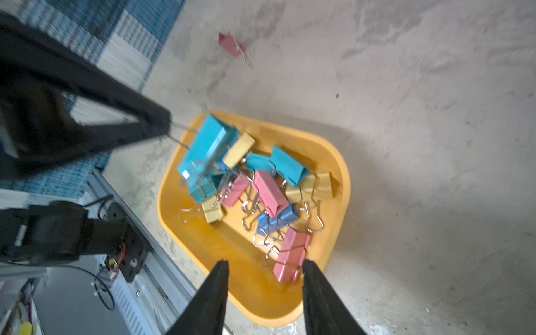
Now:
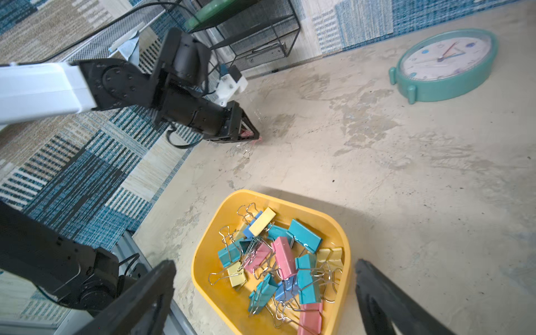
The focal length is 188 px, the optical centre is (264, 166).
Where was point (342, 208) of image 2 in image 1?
[347, 132]
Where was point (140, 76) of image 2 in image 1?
moved
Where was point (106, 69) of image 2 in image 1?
moved
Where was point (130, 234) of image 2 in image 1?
[100, 171]
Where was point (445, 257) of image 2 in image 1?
[484, 191]
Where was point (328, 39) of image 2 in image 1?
out of view
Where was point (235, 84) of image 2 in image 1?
out of view
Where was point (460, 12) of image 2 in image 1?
out of view
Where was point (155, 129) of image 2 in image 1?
[96, 35]
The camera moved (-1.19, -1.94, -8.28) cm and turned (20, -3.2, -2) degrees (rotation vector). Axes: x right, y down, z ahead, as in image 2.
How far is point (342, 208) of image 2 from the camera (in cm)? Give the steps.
Match in image 1: (347, 132)
Lens distortion: small
Without the rotation = (347, 132) rotated by (-20, 3.2, 2) degrees = (360, 201)
Shift in x = 360 - 342 = 18 px
Pixels from centre = 360 - 264 = 96 px
Depth = (focal length * move right - pixels from centre * move ahead) / shift = (188 * (-1.19) - 96 * (-8.28)) / 18 = (-223.72 - (-794.88)) / 18 = 571.16 / 18 = 31.7 cm
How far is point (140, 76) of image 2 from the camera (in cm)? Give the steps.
Match in image 1: it moved, so can't triangulate
Depth by eye: about 25.6 cm
